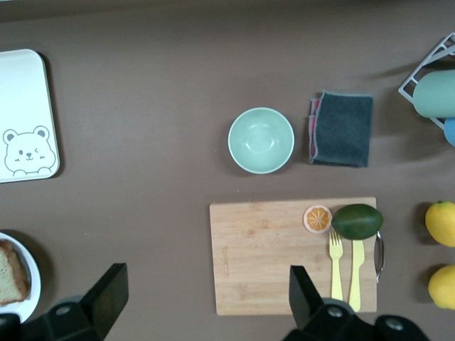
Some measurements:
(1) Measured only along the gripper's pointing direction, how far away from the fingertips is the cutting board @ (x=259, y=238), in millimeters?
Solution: 381 mm or so.
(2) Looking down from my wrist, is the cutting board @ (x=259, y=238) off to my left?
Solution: No
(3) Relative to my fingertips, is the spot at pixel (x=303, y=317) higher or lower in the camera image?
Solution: The spot at pixel (x=303, y=317) is lower in the camera image.
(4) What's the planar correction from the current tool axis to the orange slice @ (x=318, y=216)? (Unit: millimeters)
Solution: Shift 189 mm right and 72 mm down.
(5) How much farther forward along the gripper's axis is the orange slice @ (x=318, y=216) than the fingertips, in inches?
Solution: Close to 14.5 in.
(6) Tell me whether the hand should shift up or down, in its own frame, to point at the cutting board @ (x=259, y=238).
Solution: Go down.
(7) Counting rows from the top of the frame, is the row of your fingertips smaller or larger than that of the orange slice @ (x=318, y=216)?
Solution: The row number is larger for the fingertips.
